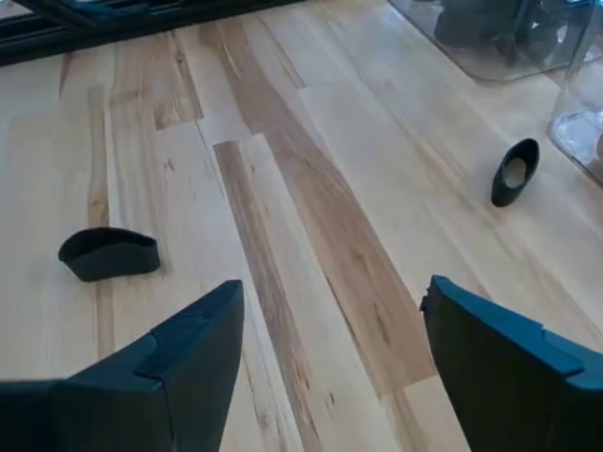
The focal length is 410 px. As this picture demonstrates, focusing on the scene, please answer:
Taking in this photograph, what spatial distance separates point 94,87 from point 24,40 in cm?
11.6

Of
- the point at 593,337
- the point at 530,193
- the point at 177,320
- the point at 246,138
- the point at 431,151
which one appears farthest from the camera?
the point at 246,138

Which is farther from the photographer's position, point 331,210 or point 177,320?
point 331,210

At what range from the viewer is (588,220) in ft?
0.894

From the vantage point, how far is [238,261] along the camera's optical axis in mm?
269

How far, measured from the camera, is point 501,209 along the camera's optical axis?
28.3 cm

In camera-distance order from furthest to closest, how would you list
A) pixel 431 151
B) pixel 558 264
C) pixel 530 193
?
pixel 431 151
pixel 530 193
pixel 558 264

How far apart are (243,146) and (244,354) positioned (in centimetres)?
17.7

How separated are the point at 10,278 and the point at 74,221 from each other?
0.180 ft

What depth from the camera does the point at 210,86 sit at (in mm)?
395

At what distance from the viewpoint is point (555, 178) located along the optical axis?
29.7cm

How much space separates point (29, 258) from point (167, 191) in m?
0.104

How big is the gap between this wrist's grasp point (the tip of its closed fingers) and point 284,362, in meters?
0.132

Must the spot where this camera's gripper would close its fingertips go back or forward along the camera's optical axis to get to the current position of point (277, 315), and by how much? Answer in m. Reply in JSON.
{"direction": "forward", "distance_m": 0.134}

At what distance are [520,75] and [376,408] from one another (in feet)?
1.074

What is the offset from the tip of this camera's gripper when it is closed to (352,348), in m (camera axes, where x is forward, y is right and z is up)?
(0.120, 0.018, -0.050)

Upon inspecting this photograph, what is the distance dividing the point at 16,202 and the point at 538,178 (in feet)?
1.296

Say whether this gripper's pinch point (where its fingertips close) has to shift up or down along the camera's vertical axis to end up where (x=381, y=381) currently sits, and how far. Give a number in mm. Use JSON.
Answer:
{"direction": "down", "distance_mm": 64}

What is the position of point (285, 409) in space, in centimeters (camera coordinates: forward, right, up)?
(21.1, -0.8, -9.5)

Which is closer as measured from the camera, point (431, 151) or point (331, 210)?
point (331, 210)

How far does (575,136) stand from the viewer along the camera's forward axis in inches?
12.51

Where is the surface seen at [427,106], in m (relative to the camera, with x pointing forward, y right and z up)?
(0.357, 0.110, 0.105)

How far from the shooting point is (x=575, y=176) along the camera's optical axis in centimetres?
29.7

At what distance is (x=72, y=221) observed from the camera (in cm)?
29.8

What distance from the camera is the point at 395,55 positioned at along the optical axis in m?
0.409

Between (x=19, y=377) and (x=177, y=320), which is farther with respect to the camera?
(x=19, y=377)

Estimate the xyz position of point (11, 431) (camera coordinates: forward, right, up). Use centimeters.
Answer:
(3.5, -2.5, -1.8)
